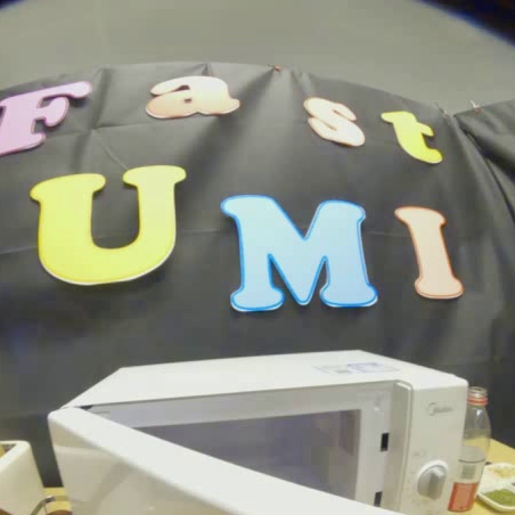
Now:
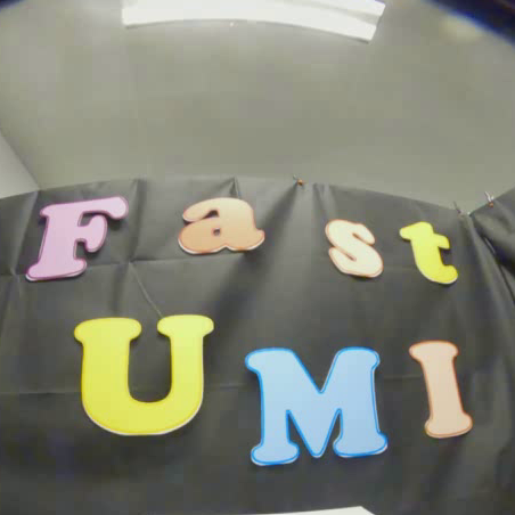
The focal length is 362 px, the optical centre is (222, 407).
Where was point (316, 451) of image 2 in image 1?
[302, 298]
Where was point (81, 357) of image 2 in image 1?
[38, 214]
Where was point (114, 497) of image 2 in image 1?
[77, 356]
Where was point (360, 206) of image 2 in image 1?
[340, 92]
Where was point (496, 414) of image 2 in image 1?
[487, 284]
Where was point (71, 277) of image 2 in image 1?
[28, 149]
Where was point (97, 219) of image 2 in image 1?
[58, 100]
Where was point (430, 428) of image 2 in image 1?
[420, 288]
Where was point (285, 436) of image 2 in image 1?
[267, 281]
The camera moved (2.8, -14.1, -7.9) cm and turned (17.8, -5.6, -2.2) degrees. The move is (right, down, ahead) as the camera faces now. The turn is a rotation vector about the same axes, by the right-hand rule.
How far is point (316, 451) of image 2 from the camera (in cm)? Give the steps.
Match in image 1: (302, 298)
Lens distortion: too large to triangulate
Depth by eye ≈ 90.2 cm
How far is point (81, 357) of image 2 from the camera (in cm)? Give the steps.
Match in image 1: (38, 214)
Lens distortion: too large to triangulate
Depth by eye ≈ 89.9 cm
